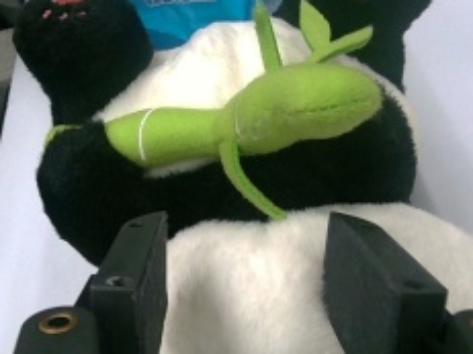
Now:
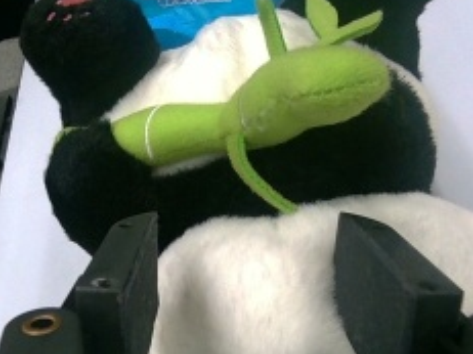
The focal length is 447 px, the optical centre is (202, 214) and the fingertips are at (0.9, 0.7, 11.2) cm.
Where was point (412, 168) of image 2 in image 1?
[395, 180]
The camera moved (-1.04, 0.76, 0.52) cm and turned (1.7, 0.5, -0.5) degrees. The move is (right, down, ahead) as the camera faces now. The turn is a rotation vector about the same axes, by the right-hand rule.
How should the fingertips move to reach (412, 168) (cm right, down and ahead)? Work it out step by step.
In image 1: (395, 180)
Lens distortion: small
Corrected for the turn = (395, 180) rotated by (-1.7, -0.5, 0.5) degrees = (390, 195)
Shift in y = 195 − 168 = 27 px
Pixels from centre = 195 − 214 = -19 px
Depth = (focal length × move down − pixels from centre × move ahead) ÷ shift = (447 × 0.76 − (-19) × 0.52) ÷ 27 = (339.72 − (-9.88)) ÷ 27 = 349.6 ÷ 27 = 12.9 cm
Right of the camera = (x − centre x) × depth ÷ focal length = (412 − 202) × 12.9 ÷ 447 = 6.1 cm
Down from the camera = (y − centre y) × depth ÷ focal length = (168 − 214) × 12.9 ÷ 447 = -1.3 cm
Offset = (right, down, depth) − fingertips = (6.1, -1.3, 12.9) − (0.9, 0.7, 11.2) = (5.2, -2.0, 1.7) cm
Between the fingers? no
